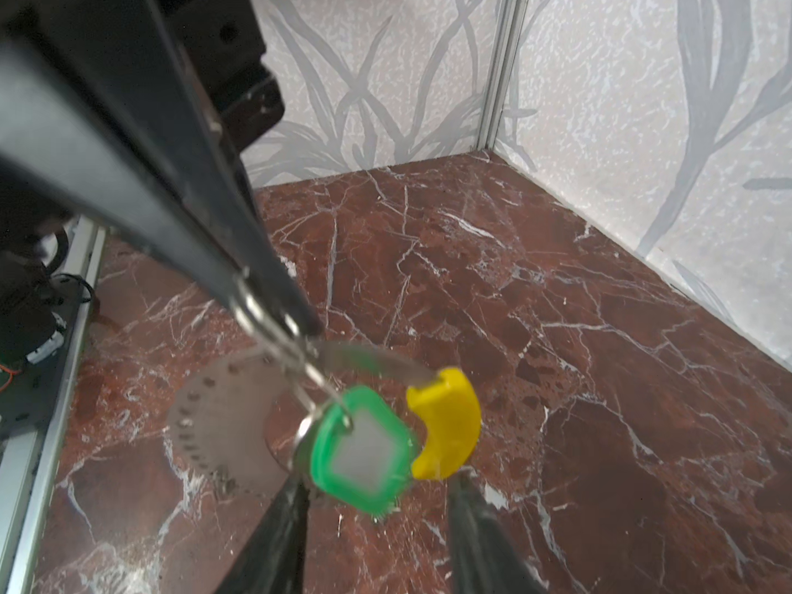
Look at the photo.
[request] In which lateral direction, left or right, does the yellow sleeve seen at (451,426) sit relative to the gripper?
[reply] Right, judging by the image.
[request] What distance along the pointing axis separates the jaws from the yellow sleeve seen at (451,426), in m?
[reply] Roughly 0.014 m.
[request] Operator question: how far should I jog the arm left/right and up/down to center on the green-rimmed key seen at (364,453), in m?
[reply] Move 0.001 m to the left and 0.015 m up.
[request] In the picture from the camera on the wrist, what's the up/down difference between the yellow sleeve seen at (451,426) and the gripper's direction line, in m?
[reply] I'd say 0.006 m up.
